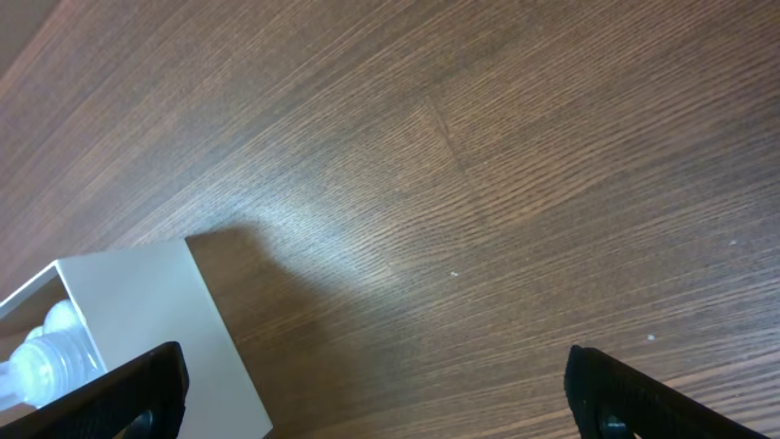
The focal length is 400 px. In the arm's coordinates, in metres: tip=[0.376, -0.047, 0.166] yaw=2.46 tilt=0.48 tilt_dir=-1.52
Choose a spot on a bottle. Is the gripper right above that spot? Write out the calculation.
Bottle: at (53, 366)
Spot straight below the gripper: (476, 251)
Error right in the image ≈ -0.242 m
Error up in the image ≈ -0.070 m
Image right, in the arm's axes = (cos(yaw), sin(yaw)) = (cos(2.46), sin(2.46)) = (-0.777, 0.630)
Image up, in the arm's axes = (-sin(yaw), cos(yaw)) = (-0.630, -0.777)
Move = error right * image right + error up * image up = -0.242 * (-0.777, 0.630) + (-0.070) * (-0.630, -0.777) = (0.232, -0.098) m
Goal = tip + move = (0.376, -0.047) + (0.232, -0.098) = (0.608, -0.145) m
Distance to move = sqrt(0.232^2 + (-0.098)^2) = 0.252 m
Lined up (within 0.02 m)? 0.252 >= 0.02, so no
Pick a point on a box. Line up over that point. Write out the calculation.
Box: at (137, 290)
Spot straight below the gripper: (476, 251)
Error right in the image ≈ -0.241 m
Error up in the image ≈ -0.036 m
Image right, in the arm's axes = (cos(yaw), sin(yaw)) = (cos(2.46), sin(2.46)) = (-0.777, 0.630)
Image up, in the arm's axes = (-sin(yaw), cos(yaw)) = (-0.630, -0.777)
Move = error right * image right + error up * image up = -0.241 * (-0.777, 0.630) + (-0.036) * (-0.630, -0.777) = (0.210, -0.124) m
Goal = tip + move = (0.376, -0.047) + (0.210, -0.124) = (0.586, -0.171) m
Distance to move = sqrt(0.210^2 + (-0.124)^2) = 0.244 m
Lined up to begin with (within 0.02 m)? 0.244 >= 0.02, so no
